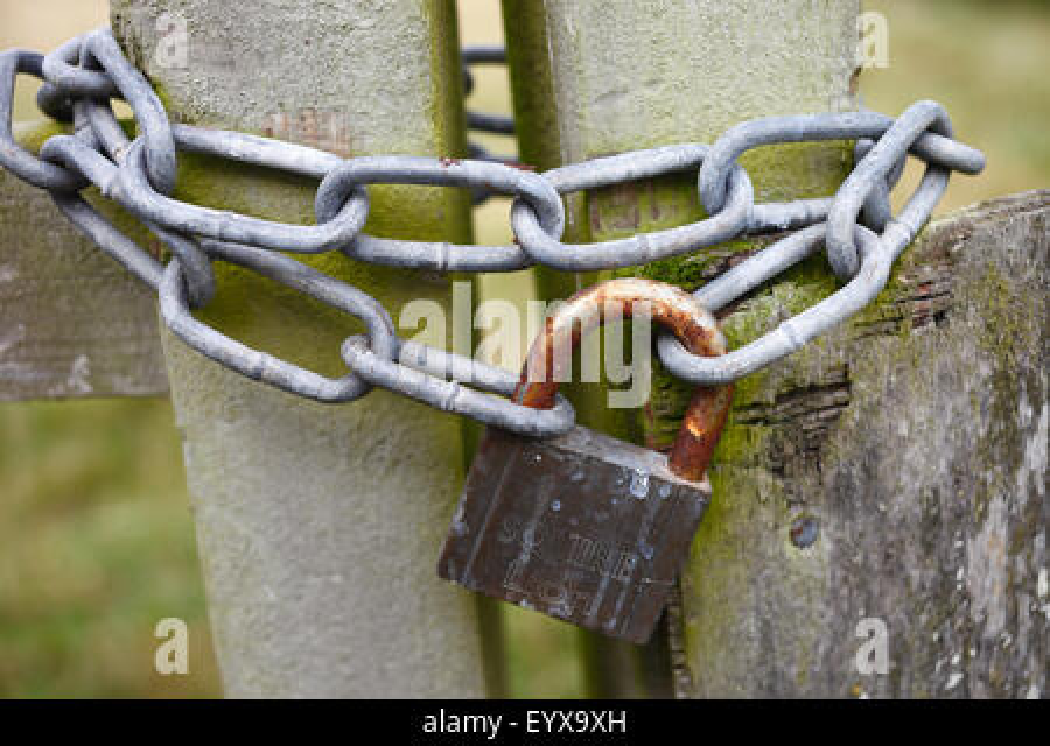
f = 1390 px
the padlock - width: 51 mm
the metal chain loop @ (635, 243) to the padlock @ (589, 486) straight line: 55 mm
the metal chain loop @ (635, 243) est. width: 23 mm
